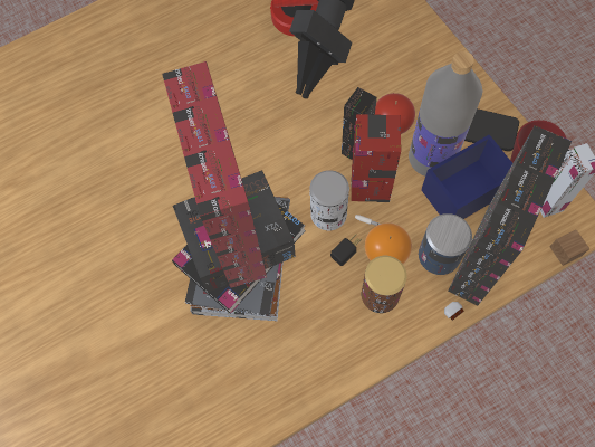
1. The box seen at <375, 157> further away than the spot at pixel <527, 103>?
No
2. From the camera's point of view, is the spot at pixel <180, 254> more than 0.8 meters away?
Yes
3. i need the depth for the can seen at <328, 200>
1.147 meters, roughly.
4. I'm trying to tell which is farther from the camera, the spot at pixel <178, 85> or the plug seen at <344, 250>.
The plug seen at <344, 250> sits farther back.
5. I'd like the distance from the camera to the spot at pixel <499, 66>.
Its depth is about 2.137 meters.
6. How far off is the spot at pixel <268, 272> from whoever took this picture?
The camera is 1.179 meters from the spot at pixel <268, 272>.
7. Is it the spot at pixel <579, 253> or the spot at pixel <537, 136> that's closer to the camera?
Looks like the spot at pixel <537, 136>.
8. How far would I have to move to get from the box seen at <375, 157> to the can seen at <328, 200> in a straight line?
I get 0.108 meters.
